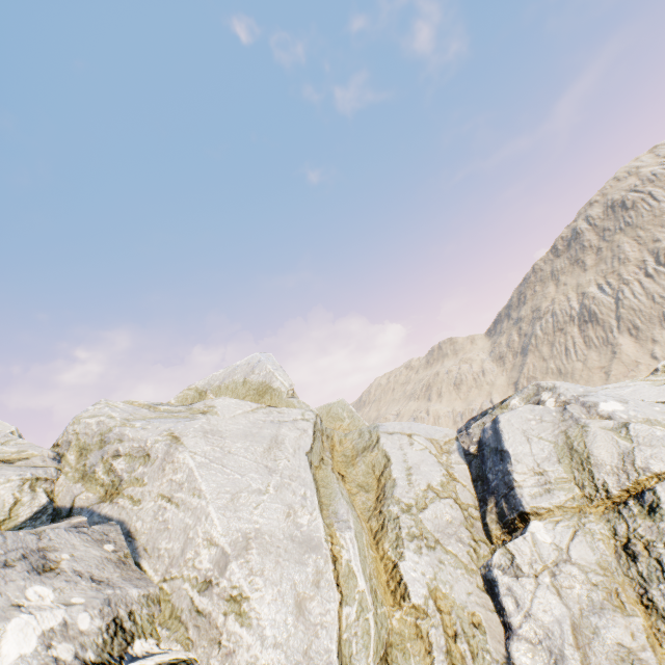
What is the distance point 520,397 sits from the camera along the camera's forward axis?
1106 centimetres

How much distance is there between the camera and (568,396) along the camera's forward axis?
9703 millimetres

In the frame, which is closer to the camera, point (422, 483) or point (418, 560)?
point (418, 560)

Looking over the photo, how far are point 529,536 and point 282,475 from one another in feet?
18.3

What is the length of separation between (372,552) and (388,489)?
1858 millimetres

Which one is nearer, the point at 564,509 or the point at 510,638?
the point at 510,638

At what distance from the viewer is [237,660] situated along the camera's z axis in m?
4.78

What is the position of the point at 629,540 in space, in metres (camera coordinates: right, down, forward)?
(5.69, 4.00, 6.38)

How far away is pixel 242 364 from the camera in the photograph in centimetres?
1267

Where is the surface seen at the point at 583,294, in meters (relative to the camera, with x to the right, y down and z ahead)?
(51.08, -7.72, 67.69)

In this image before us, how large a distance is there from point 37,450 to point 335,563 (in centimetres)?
877

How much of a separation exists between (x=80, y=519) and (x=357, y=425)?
39.0ft

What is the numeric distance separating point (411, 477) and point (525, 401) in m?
4.60

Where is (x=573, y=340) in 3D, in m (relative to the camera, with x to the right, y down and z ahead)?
(45.26, 1.47, 62.56)

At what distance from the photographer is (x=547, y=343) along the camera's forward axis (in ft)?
226

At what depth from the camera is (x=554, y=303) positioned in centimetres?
7481

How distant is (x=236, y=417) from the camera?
938 centimetres

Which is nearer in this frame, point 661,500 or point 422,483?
point 661,500

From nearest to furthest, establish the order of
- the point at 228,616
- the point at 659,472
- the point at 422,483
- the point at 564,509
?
1. the point at 228,616
2. the point at 659,472
3. the point at 564,509
4. the point at 422,483

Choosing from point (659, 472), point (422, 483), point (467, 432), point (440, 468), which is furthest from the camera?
point (467, 432)

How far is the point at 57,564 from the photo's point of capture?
5.63m

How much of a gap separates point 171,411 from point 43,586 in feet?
16.1

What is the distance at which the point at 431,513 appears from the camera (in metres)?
8.58
